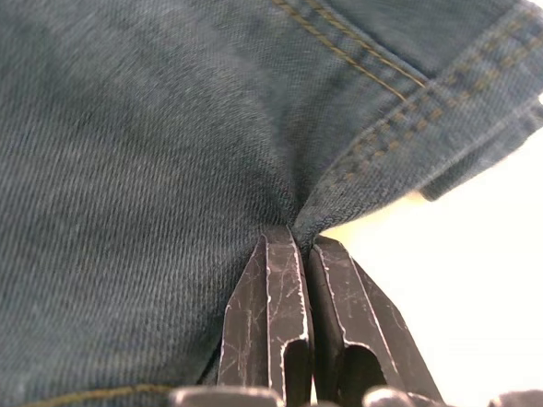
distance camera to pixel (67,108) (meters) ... 0.089
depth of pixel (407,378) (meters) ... 0.055
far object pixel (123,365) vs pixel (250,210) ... pixel (250,210)
